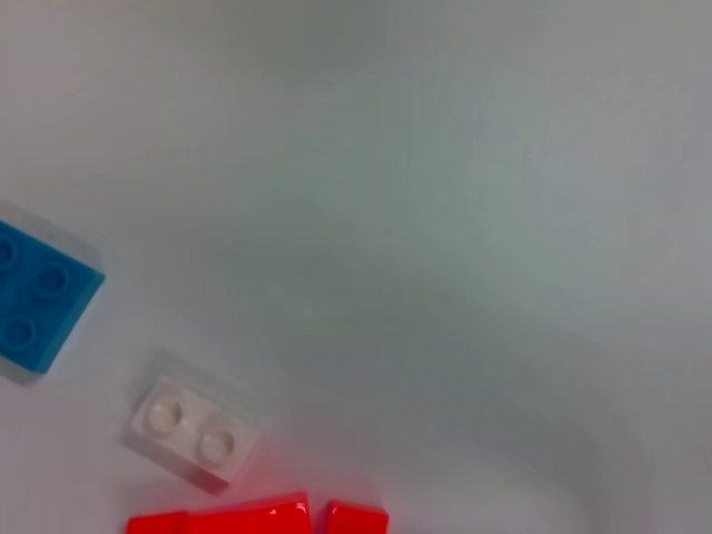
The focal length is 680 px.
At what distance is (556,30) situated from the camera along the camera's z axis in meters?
0.219

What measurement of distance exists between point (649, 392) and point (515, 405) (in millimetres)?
40

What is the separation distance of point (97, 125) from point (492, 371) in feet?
0.450

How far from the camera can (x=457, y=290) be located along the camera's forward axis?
202 millimetres

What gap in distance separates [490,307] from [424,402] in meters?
0.034

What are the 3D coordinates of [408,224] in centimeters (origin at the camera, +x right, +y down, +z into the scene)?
(1.8, -1.4, 20.4)

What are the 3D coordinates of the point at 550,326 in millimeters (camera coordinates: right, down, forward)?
(60, 16, 202)

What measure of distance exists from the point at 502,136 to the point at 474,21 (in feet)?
0.128

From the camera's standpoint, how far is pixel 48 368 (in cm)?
18.8

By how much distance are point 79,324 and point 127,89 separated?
0.071m

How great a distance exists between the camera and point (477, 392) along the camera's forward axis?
197 mm

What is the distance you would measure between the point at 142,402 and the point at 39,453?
0.030 metres

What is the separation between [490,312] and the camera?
0.201 meters

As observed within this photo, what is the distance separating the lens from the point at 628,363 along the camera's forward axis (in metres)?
0.201

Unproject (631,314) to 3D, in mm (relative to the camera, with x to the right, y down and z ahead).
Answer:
(85, 13, 204)

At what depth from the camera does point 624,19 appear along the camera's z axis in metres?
0.222

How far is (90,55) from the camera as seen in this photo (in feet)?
0.676

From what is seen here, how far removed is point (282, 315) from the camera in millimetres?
196
